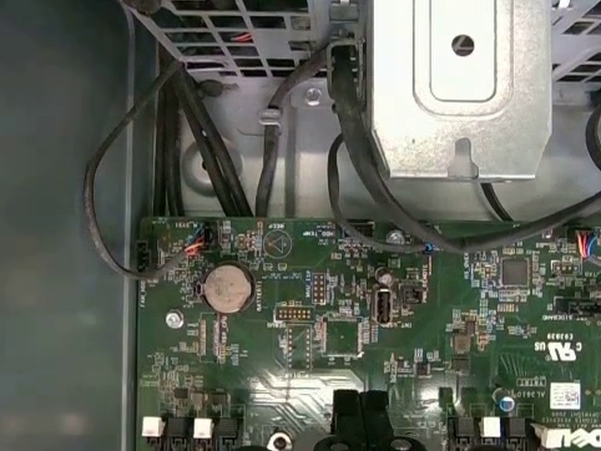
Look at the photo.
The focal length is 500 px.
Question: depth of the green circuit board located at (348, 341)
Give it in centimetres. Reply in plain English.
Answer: The green circuit board located at (348, 341) lies at roughly 21.2 centimetres from the camera.

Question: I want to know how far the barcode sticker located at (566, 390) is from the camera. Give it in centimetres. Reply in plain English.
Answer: Measured from the camera, the barcode sticker located at (566, 390) is 20.4 centimetres away.

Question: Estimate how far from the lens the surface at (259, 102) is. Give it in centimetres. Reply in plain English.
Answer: In camera coordinates, the surface at (259, 102) has a depth of 23.2 centimetres.

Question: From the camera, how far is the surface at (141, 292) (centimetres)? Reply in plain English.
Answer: The surface at (141, 292) is at a depth of 21.8 centimetres.

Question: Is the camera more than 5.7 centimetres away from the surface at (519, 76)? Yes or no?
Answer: Yes

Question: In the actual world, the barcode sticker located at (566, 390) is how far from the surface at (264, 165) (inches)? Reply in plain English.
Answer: As the crow flies, the barcode sticker located at (566, 390) to the surface at (264, 165) is 6.5 inches.

